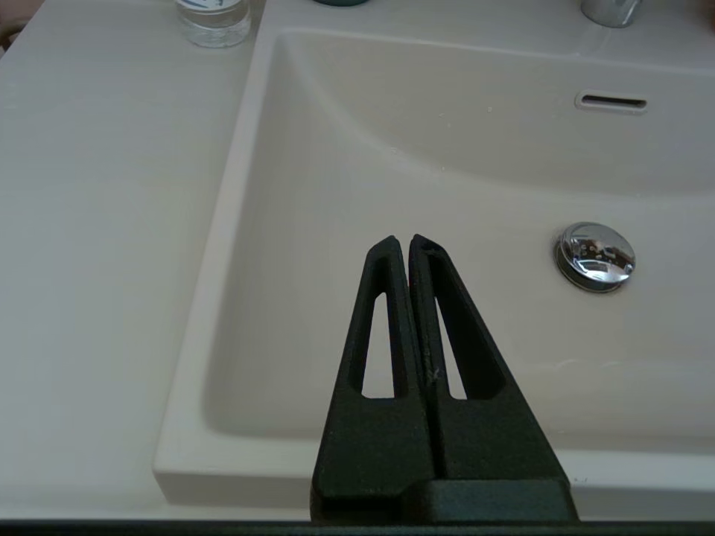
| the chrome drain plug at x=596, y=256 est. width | 7 centimeters. |
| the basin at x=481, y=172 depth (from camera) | 46 centimeters. |
